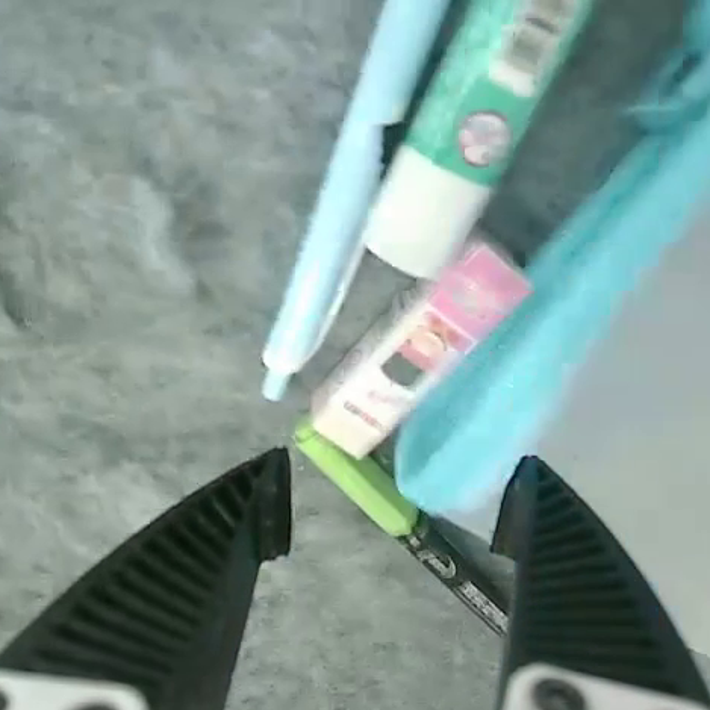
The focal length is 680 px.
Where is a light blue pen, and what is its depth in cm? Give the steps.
Position in the image: (342, 199)
Edges: (321, 186), (373, 204)
Apparent span = √((373 − 321)² + (204 − 186)²) = 55 px
Actual span ≈ 1.2 cm
Distance = focal length × actual span ÷ apparent span = 680 × 1.2 ÷ 55 = 14.8 cm
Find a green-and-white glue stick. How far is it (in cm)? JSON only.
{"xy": [471, 123], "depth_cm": 12.7}
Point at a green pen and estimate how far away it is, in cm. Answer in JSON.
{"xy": [358, 477], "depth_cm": 17.2}
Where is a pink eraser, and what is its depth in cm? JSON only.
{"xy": [418, 348], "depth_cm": 15.1}
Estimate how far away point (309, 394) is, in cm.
17.3
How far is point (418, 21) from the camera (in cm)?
12.9
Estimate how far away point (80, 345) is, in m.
0.17
